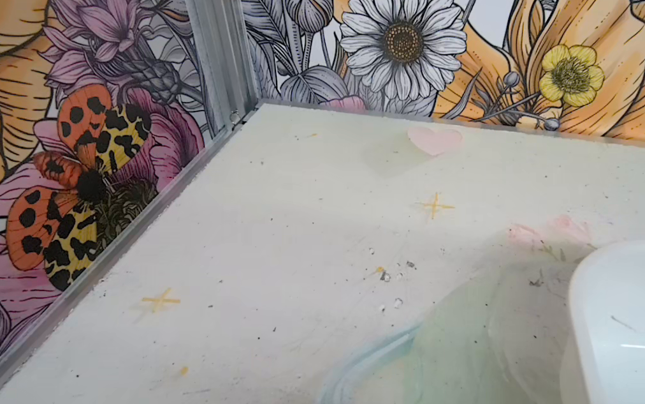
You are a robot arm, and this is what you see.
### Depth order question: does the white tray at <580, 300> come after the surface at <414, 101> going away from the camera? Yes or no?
no

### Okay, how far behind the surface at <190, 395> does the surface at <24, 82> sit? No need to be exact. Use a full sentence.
The distance from the camera to the surface at <24, 82> exceeds that to the surface at <190, 395> by 8 cm.

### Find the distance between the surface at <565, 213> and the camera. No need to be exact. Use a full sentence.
The surface at <565, 213> lies at roughly 30 cm from the camera.

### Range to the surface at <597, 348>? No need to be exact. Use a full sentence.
The camera is separated from the surface at <597, 348> by 21 cm.

